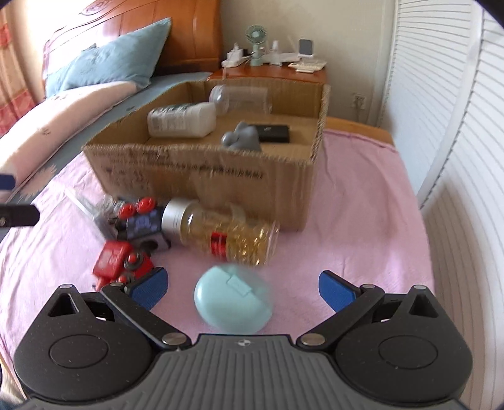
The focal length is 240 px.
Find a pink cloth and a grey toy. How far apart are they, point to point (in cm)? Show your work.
Pink cloth: at (364, 231), depth ≈ 20.8 cm
Grey toy: at (244, 137), depth ≈ 20.2 cm
Gap in the image plane ≈ 14.5 cm
Depth gap = 20.8 - 20.2 = 0.6 cm
Distance = √(gap in the image plane² + depth gap²) = √(14.5² + 0.6²) = 14.5 cm
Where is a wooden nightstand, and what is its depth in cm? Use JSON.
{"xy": [270, 71], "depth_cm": 83.6}
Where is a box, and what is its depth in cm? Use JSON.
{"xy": [270, 183], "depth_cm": 17.2}
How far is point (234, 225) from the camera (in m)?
0.18
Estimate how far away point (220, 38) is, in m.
0.90
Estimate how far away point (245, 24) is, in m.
0.90
